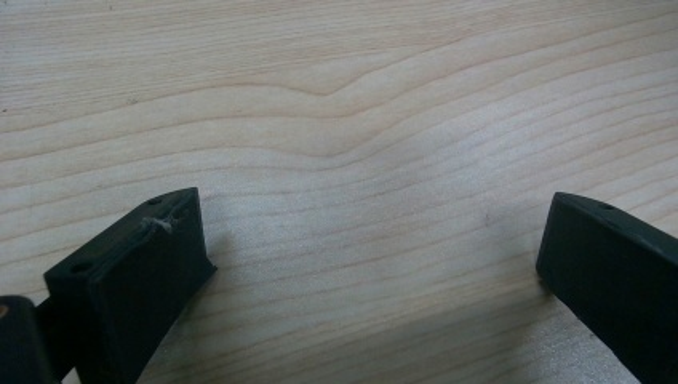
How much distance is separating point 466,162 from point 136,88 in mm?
116

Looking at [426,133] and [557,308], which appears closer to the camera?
[557,308]

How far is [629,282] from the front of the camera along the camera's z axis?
2.38 inches

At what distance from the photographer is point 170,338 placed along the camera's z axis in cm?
8.8

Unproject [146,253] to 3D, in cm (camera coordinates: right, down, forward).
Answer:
(-3.6, 1.1, 6.4)

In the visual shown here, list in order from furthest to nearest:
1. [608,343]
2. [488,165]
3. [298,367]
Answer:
[488,165] > [298,367] > [608,343]

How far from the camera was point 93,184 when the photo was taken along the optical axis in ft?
0.349

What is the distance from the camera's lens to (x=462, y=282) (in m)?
0.094

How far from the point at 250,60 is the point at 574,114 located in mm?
117

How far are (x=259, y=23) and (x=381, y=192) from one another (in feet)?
0.281

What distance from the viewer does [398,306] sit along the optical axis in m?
0.092

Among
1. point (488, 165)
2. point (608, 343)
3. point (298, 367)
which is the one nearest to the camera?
point (608, 343)

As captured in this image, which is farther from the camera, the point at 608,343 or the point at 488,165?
the point at 488,165

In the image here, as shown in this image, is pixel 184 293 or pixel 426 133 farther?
pixel 426 133

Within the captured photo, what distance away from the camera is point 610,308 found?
0.065 meters

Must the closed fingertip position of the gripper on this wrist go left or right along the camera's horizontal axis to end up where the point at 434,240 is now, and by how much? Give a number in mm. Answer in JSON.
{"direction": "right", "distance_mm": 18}

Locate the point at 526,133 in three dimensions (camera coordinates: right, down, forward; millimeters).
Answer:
(63, -20, 115)

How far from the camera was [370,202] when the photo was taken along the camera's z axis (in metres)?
0.104

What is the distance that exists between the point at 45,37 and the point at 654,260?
0.195m

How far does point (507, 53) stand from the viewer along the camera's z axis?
0.428ft

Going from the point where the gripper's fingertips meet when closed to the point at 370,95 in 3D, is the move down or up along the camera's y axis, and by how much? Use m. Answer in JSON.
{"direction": "up", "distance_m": 0.041}

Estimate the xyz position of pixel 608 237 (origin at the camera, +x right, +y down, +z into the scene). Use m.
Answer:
(0.050, 0.008, 0.064)

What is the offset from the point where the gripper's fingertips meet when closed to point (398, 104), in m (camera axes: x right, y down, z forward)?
(0.011, -0.038, 0.006)

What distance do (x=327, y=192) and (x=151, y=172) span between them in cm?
5.6

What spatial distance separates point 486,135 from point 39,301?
0.139 metres

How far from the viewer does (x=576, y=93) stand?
0.123 m

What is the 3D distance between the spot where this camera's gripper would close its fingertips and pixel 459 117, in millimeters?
46
